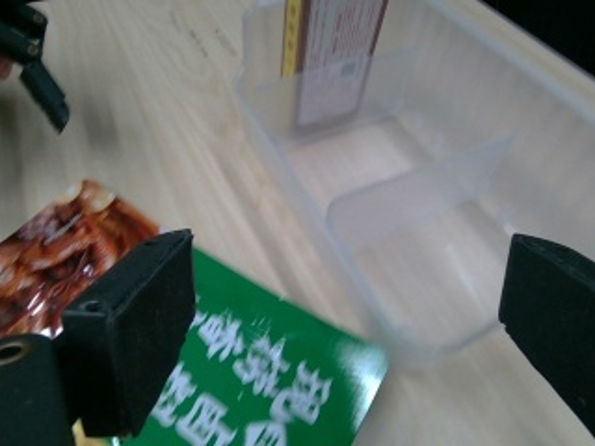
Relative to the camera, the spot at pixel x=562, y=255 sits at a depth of 8cm.
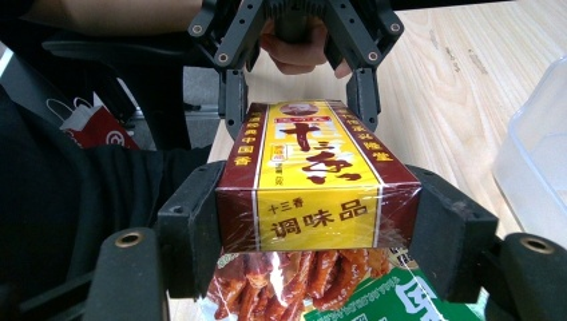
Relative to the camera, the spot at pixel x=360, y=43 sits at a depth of 16cm.
